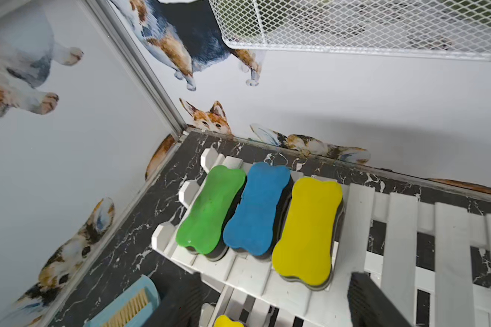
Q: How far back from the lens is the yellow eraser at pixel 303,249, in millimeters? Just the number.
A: 168
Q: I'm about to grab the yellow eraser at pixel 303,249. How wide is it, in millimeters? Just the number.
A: 34
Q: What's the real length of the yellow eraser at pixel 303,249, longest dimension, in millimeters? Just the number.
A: 68
